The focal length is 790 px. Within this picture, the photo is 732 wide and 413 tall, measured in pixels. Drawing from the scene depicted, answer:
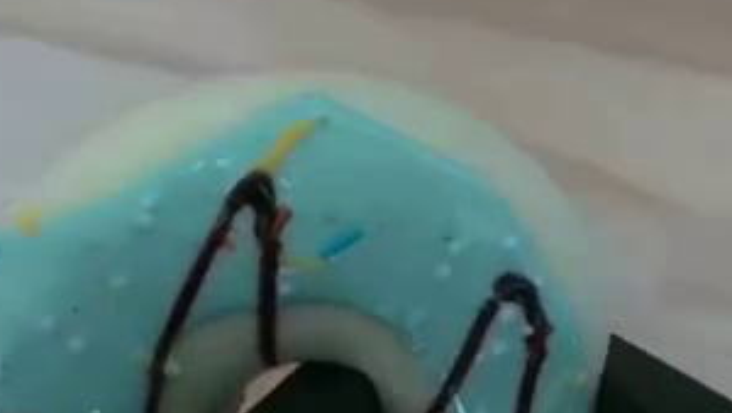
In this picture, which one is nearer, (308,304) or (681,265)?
(308,304)

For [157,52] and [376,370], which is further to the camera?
[157,52]

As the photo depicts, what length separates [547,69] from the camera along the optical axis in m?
0.14

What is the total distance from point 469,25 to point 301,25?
0.03m

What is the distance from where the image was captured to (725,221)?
139mm

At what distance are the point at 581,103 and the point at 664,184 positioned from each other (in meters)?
0.02

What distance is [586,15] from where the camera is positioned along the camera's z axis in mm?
136

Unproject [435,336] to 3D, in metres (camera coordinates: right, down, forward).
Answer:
(0.008, 0.014, 0.086)

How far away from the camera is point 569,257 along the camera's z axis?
0.14 metres

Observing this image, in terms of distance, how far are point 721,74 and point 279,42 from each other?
7.6 cm

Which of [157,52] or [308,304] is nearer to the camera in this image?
[308,304]

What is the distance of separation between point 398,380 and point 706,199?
79mm

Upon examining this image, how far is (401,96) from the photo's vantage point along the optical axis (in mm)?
136

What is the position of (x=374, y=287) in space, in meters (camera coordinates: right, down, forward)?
(0.001, 0.009, 0.085)

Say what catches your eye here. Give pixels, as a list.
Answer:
- teal-iced donut [274,382]

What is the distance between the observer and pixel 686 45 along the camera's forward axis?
0.14 m

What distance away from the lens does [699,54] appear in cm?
13.7

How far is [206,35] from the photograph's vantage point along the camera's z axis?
13.5 cm
